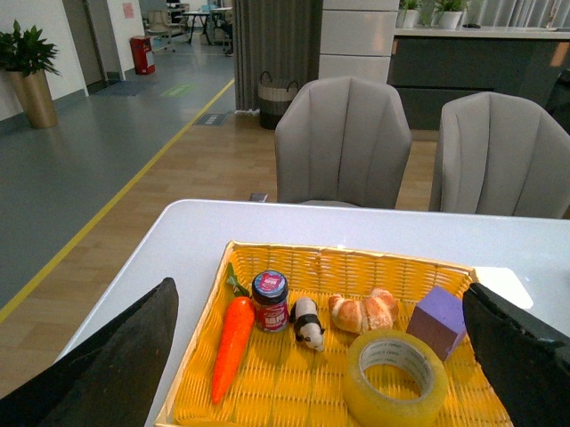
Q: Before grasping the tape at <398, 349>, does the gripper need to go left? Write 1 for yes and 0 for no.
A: 0
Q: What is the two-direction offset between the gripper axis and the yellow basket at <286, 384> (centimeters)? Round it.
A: Left: 1 centimeter; down: 32 centimeters.
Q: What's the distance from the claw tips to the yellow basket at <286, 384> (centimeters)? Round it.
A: 37 centimeters.
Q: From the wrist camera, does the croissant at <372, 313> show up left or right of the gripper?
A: Right.
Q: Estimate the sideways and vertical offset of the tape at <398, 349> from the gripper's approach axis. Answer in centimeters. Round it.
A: The alignment correction needed for the tape at <398, 349> in the gripper's frame is 13 centimeters to the right and 29 centimeters down.
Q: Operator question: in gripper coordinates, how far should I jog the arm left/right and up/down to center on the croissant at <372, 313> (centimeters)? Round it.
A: The gripper should go 11 centimeters to the right and 27 centimeters down.
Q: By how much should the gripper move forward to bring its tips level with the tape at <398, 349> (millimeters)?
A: 217 millimeters.
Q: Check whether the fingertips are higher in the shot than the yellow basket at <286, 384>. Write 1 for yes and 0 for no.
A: 1.
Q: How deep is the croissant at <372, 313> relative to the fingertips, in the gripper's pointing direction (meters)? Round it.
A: 0.26 meters.
